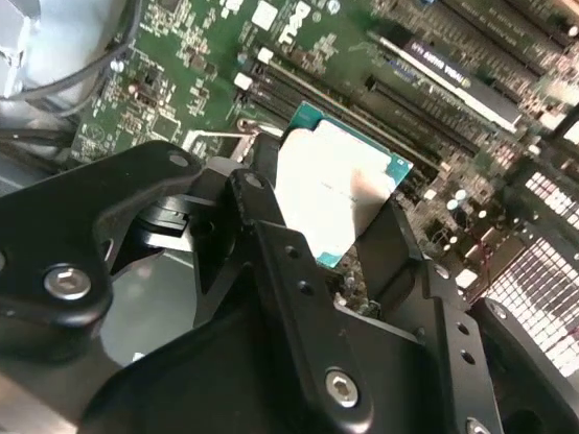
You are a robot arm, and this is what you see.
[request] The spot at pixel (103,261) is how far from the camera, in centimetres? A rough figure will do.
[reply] Close to 7cm.
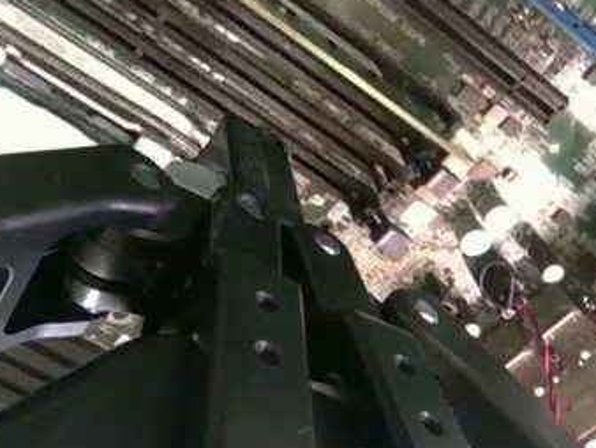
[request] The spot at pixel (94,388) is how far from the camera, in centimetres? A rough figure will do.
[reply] Close to 7cm.
